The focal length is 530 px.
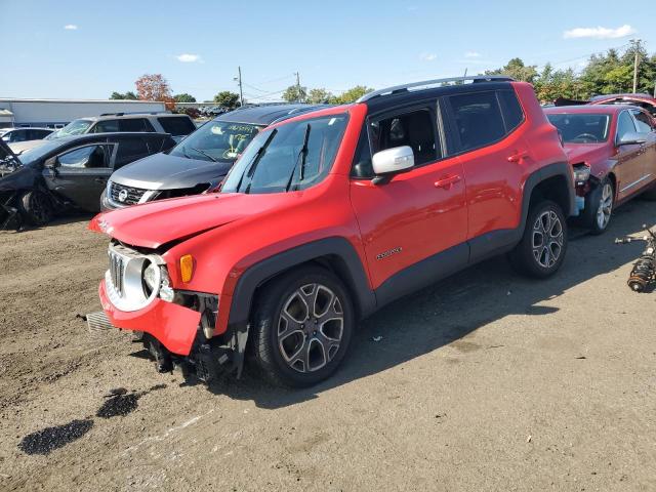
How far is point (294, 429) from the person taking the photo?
3113mm

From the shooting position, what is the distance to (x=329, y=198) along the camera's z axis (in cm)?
367

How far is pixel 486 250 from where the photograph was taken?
4.66 m

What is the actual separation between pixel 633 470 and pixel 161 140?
10270mm

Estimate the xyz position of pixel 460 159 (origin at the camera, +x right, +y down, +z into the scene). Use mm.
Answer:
(1111, -725, 4445)

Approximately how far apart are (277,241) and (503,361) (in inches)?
71.5

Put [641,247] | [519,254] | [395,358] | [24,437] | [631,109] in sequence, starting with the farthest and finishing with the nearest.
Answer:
[631,109] > [641,247] > [519,254] > [395,358] > [24,437]

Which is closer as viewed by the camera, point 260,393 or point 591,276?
point 260,393

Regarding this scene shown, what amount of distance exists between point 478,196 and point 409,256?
0.95 m

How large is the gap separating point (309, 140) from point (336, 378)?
182cm

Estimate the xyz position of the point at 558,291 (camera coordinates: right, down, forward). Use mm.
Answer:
(2198, 436, 5074)

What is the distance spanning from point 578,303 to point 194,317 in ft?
11.3

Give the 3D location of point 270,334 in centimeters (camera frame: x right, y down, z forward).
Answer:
(-36, 55, 329)

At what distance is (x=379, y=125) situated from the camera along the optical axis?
4102mm

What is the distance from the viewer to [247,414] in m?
3.31

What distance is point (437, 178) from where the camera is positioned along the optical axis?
13.8ft

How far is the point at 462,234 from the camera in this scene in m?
4.41

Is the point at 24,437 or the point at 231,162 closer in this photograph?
the point at 24,437

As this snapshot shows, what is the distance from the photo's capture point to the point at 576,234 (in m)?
7.11

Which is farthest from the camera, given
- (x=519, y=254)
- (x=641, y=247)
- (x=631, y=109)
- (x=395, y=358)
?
(x=631, y=109)

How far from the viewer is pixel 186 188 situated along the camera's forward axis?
23.0 ft

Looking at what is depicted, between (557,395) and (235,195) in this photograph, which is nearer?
(557,395)

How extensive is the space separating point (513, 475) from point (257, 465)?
4.25 ft
